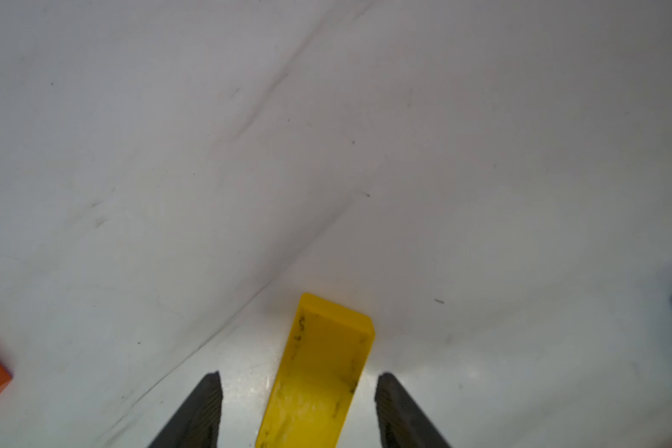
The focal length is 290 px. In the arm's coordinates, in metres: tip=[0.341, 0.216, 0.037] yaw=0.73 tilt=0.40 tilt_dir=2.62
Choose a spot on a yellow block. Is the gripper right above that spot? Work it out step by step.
Yellow block: at (327, 349)
Where the gripper would land: (302, 374)
Error right in the image ~ 0.009 m
Error up in the image ~ 0.009 m
Image right, in the arm's axes = (cos(yaw), sin(yaw)) = (cos(0.73), sin(0.73)) = (0.745, 0.667)
Image up, in the arm's axes = (-sin(yaw), cos(yaw)) = (-0.667, 0.745)
Move = error right * image right + error up * image up = 0.009 * (0.745, 0.667) + 0.009 * (-0.667, 0.745) = (0.001, 0.013) m
Goal = tip + move = (0.341, 0.216) + (0.001, 0.013) = (0.342, 0.229) m
Length of the move = sqrt(0.001**2 + 0.013**2) = 0.013 m
Lined up (within 0.02 m)? 0.013 < 0.02, so yes
